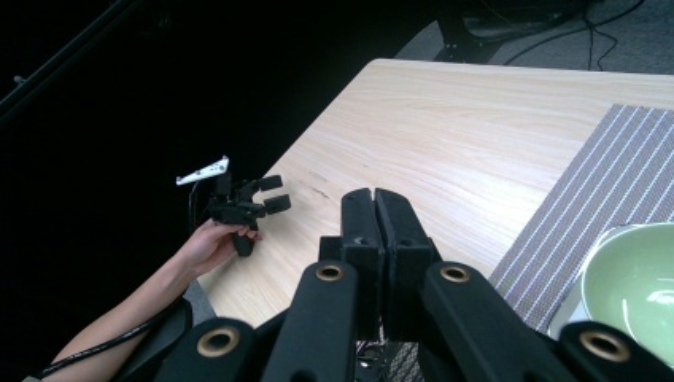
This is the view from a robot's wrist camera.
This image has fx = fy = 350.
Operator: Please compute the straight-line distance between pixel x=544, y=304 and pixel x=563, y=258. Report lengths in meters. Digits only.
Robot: 0.052
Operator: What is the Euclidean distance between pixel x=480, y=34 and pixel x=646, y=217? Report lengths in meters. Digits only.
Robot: 1.640
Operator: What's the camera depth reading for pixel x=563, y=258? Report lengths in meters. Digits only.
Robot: 0.343
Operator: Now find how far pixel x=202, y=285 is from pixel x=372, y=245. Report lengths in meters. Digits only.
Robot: 0.611
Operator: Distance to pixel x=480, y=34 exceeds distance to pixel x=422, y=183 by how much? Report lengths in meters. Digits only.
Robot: 1.198
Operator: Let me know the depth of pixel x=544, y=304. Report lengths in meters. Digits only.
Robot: 0.328
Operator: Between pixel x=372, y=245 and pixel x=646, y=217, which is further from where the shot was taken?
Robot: pixel x=646, y=217
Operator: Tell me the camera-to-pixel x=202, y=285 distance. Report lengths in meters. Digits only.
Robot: 0.616
